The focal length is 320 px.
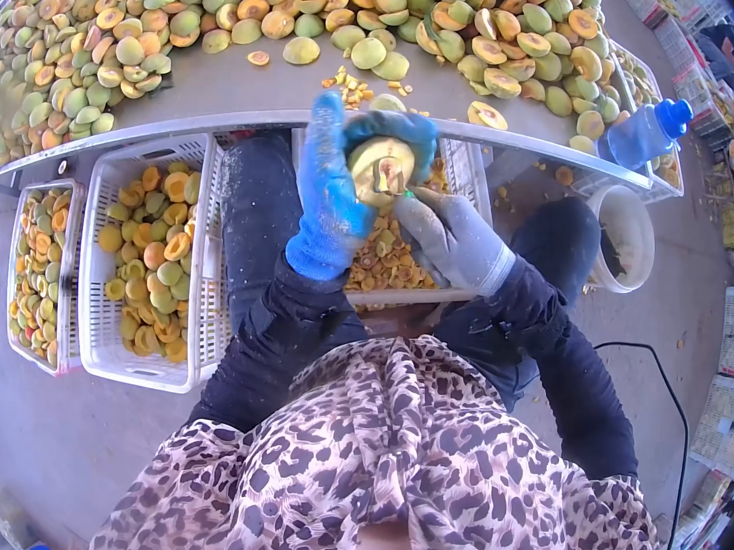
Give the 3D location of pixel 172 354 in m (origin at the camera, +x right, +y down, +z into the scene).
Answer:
(-0.451, 0.192, 0.621)

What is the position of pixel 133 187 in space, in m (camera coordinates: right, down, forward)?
(-0.567, -0.219, 0.596)

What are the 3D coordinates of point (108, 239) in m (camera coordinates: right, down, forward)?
(-0.614, -0.083, 0.562)

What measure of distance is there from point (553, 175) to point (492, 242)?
831 millimetres

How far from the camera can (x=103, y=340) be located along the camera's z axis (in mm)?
549

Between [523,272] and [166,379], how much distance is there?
611 mm

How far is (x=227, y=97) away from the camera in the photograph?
0.42 metres

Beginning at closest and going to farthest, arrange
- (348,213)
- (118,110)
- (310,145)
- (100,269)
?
(310,145) → (348,213) → (118,110) → (100,269)

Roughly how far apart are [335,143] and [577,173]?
3.025 feet

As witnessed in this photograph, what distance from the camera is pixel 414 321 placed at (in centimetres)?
73.1

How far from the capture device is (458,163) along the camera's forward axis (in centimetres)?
59.9

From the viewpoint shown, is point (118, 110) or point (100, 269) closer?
point (118, 110)

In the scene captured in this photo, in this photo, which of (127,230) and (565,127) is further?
(127,230)

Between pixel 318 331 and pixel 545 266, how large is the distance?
33.8cm

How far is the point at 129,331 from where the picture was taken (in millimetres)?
605

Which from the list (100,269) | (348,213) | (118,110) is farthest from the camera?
(100,269)

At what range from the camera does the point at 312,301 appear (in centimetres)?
26.1

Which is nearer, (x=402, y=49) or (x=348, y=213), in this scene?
(x=348, y=213)

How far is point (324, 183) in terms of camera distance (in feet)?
0.68

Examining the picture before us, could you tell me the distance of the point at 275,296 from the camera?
0.25 metres

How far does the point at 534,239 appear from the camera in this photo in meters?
0.42

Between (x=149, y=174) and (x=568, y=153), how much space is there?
2.868 ft

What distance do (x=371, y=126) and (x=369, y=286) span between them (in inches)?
19.19
